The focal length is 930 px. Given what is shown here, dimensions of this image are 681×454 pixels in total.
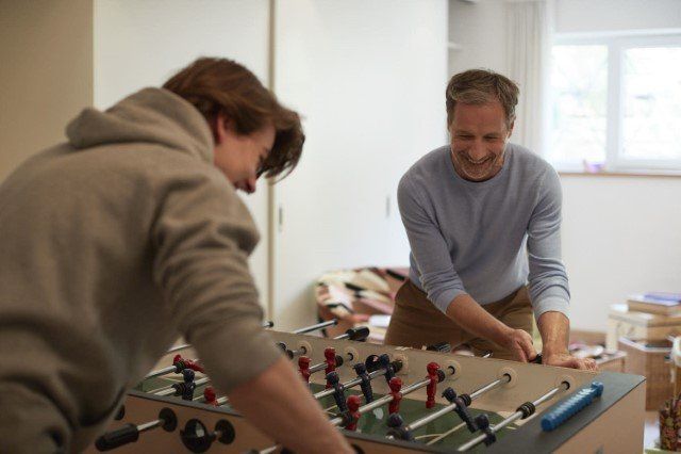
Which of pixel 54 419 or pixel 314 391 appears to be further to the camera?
pixel 314 391

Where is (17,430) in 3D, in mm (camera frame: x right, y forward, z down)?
(-419, 1210, 263)

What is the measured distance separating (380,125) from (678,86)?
2382mm

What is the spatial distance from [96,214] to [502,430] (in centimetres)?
111

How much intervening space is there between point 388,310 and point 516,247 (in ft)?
8.17

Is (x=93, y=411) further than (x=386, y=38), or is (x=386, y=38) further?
(x=386, y=38)

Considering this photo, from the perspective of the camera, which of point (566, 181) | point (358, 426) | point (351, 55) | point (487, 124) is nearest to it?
point (358, 426)

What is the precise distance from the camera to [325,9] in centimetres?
521

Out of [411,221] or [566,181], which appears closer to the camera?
[411,221]

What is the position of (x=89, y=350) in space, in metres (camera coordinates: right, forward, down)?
(-0.33, 1.22, 0.16)

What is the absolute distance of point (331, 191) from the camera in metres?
5.36

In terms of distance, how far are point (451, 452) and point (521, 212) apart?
1400 mm

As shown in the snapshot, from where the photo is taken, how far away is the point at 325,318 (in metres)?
5.02

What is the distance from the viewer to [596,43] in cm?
686

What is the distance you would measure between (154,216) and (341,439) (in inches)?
15.4

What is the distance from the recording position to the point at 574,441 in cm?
168

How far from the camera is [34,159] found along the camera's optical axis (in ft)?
4.34

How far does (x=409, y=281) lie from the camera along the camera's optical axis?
314cm

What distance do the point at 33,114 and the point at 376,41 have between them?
2.54 m

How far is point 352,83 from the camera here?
5.48 metres

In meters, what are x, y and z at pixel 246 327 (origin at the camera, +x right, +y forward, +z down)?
(-0.12, 1.17, 0.13)

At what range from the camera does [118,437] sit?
65.1 inches

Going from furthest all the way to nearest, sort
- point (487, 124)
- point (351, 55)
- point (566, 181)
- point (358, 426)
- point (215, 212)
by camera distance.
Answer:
point (566, 181) > point (351, 55) > point (487, 124) > point (358, 426) > point (215, 212)
